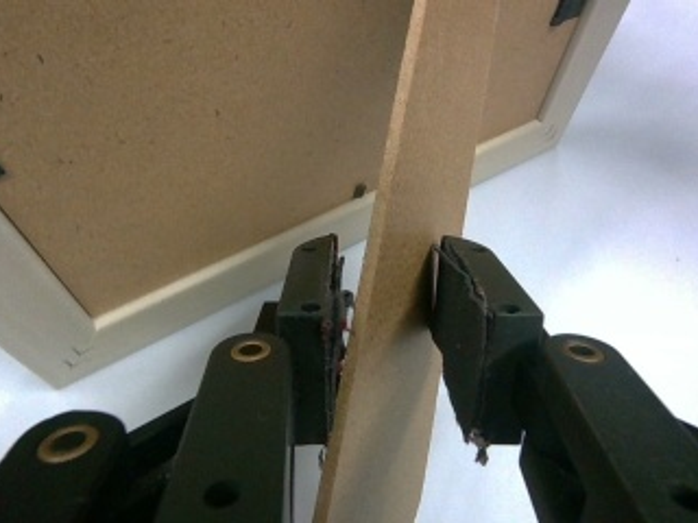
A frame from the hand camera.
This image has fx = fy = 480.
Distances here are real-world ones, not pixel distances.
Question: How far apart, point to point, are the spot at pixel (83, 212) and the spot at pixel (378, 332)?
Answer: 96 mm

Question: Range to the spot at pixel (315, 253)?
Answer: 96 mm

Question: Let me know the depth of the spot at pixel (378, 332).
Answer: 83 mm

Question: Give me the direct distance from the spot at pixel (94, 177) to the spot at pixel (686, 245).
Answer: 245 mm

Question: Between the spot at pixel (315, 345) and the spot at pixel (83, 212), what's closest to the camera?
Answer: the spot at pixel (315, 345)

